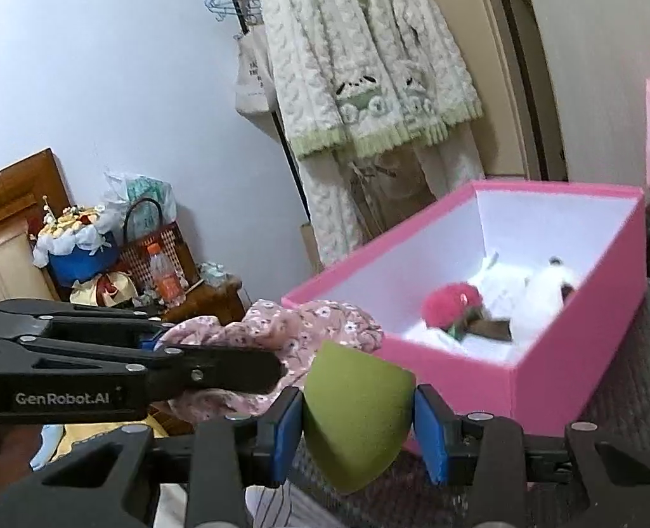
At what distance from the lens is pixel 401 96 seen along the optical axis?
44.77 inches

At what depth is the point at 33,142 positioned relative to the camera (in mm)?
1207

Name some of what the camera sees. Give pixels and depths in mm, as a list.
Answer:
- green sponge [354, 416]: 128 mm

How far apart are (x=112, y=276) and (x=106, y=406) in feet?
3.97

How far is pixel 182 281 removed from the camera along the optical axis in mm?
1260

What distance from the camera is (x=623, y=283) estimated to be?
32.9cm

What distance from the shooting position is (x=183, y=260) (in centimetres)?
132.2

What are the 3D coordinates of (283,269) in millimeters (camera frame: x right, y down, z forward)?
(-154, 18, 1764)

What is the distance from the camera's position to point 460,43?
1.24 metres

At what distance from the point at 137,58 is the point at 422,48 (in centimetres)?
89.6

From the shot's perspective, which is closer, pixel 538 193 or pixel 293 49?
pixel 538 193

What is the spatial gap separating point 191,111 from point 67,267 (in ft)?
2.21

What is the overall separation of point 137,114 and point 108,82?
14.7cm

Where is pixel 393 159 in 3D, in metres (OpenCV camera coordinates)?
(0.221, -0.344, 1.519)

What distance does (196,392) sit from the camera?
0.594 feet

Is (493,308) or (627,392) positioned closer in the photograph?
(627,392)

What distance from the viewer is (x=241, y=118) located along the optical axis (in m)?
1.60

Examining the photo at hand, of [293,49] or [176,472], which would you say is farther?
[293,49]
